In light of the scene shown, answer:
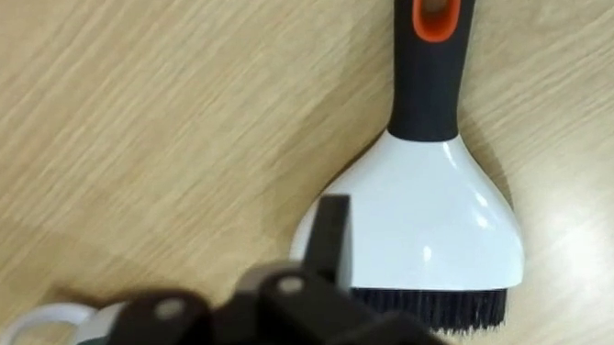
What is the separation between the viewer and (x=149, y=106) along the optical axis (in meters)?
0.37

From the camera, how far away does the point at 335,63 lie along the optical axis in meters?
0.34

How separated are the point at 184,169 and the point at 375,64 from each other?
13.2 cm

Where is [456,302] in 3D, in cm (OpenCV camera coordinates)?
(9.9, 8.6, 44.0)

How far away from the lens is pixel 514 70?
33.3cm

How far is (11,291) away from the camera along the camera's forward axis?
0.49m

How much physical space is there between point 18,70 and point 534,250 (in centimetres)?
31.4

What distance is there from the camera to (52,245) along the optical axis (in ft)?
1.50

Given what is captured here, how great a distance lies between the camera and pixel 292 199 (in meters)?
0.41

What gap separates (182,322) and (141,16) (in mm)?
254

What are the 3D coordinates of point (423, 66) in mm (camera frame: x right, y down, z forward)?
(53, -48, 300)

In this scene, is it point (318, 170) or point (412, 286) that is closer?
point (318, 170)

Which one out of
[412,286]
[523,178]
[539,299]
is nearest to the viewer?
[523,178]

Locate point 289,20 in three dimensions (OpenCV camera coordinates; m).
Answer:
(-0.008, -0.074, 0.328)

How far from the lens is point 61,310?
480 millimetres

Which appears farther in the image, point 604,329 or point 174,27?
point 604,329

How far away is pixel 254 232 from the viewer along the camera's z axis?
1.418 ft

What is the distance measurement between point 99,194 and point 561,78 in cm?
27.3

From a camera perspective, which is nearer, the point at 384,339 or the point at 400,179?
the point at 384,339

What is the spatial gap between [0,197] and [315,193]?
0.19m

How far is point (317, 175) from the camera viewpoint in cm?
39.5

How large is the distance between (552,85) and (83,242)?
303 mm

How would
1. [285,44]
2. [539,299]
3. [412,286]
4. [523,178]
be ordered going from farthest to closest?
[539,299] → [412,286] → [523,178] → [285,44]
